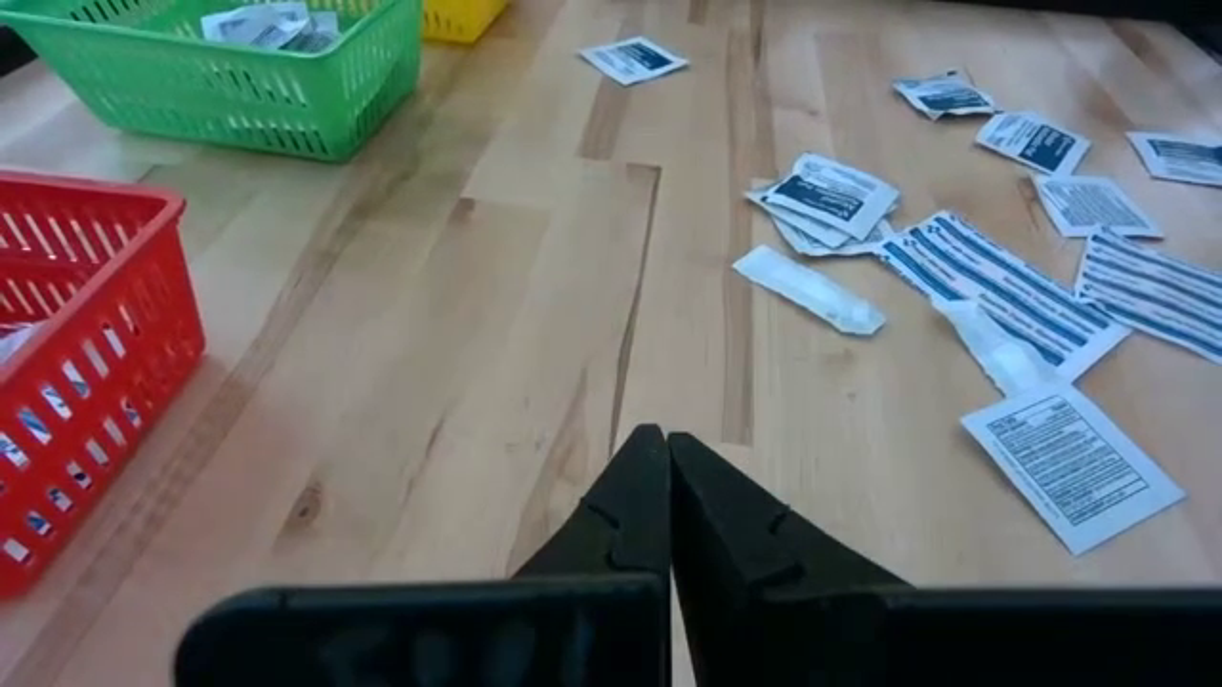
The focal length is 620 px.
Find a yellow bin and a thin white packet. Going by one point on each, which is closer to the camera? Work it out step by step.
Yellow bin: pixel (447, 29), depth ≈ 37.4 cm
Thin white packet: pixel (760, 266), depth ≈ 25.4 cm
Comparison: 25.4 < 37.4
Answer: thin white packet
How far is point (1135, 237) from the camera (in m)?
0.280
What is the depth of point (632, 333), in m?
0.227
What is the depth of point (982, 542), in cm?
17.7
